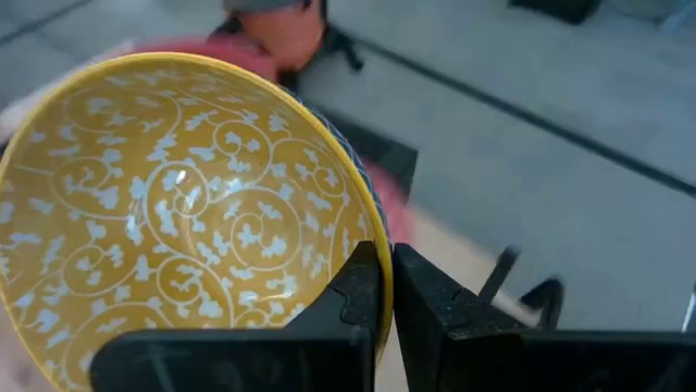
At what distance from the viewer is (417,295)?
0.235 feet

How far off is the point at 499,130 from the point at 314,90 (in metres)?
0.946

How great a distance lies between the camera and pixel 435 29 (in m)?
2.123

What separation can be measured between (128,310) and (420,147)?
157.9cm

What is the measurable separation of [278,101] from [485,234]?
1.403m

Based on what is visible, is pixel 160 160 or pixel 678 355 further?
pixel 160 160

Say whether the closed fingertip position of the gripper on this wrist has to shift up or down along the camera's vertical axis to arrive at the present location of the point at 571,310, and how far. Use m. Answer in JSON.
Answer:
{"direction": "down", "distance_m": 0.378}

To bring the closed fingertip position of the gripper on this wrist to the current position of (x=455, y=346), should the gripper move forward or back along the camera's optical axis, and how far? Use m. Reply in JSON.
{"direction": "back", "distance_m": 0.056}

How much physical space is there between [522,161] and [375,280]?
1695 millimetres

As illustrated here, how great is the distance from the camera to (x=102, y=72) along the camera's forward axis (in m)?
0.102

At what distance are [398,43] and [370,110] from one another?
1.907 feet

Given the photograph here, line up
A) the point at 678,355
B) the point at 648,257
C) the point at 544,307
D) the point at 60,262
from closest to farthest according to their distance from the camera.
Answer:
the point at 678,355 → the point at 60,262 → the point at 544,307 → the point at 648,257

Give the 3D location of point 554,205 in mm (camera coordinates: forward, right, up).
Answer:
(1459, 845, -31)

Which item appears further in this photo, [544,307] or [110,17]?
[110,17]

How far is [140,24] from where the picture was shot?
2.099 m

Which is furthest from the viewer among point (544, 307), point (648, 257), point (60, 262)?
point (648, 257)

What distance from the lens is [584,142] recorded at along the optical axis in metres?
1.639

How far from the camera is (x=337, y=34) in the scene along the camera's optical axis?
197.1 centimetres

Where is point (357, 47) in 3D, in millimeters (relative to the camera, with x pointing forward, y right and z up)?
(2034, 34, 870)

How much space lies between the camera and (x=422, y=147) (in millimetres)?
1633

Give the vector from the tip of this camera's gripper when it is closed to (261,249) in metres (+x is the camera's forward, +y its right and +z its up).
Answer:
(0.035, -0.047, -0.003)

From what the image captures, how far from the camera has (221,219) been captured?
0.145 m

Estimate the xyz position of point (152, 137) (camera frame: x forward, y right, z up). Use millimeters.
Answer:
(129, -73, 22)

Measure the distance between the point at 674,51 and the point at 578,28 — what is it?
20.37 inches

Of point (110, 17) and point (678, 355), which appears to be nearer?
point (678, 355)

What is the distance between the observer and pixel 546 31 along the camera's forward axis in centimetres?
211.1

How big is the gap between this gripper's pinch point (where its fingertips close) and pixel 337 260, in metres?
0.029
